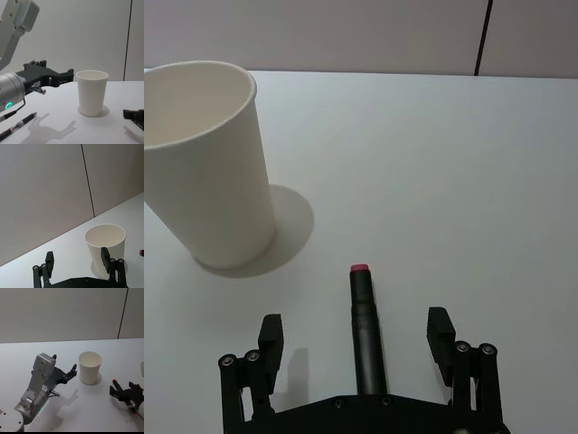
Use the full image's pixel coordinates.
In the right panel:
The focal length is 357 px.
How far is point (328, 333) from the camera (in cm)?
21.2
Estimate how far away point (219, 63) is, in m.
0.21
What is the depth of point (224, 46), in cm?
43.5
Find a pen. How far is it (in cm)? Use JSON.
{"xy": [365, 335], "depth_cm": 19.4}
